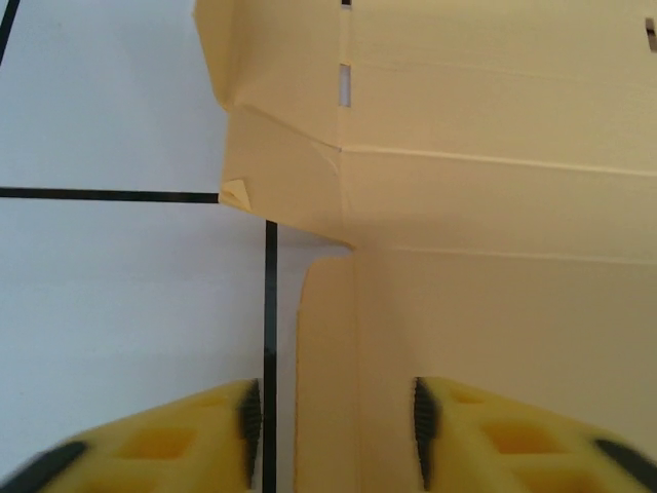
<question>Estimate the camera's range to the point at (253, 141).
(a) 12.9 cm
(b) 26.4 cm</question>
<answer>(a) 12.9 cm</answer>
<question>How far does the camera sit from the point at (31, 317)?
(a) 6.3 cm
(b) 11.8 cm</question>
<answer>(b) 11.8 cm</answer>
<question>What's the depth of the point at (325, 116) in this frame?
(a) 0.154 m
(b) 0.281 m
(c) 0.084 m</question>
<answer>(a) 0.154 m</answer>
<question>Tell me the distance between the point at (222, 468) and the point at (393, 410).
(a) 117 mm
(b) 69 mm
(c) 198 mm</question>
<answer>(b) 69 mm</answer>
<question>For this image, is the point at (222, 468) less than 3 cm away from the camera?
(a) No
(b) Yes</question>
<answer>(a) No</answer>
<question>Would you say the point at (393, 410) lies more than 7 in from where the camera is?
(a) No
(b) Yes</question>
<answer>(a) No</answer>
